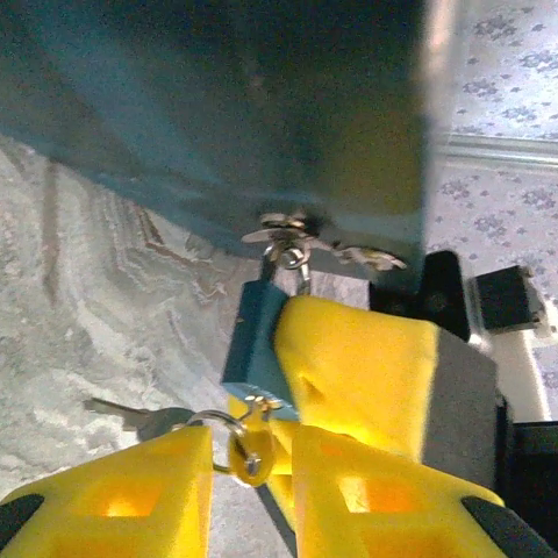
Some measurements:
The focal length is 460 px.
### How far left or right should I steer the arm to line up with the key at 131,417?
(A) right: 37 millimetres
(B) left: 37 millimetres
B

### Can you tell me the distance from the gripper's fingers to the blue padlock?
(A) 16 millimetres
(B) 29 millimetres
A

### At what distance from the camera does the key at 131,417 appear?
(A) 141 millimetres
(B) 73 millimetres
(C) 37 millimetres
A

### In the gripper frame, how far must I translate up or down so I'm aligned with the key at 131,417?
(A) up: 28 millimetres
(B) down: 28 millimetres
B

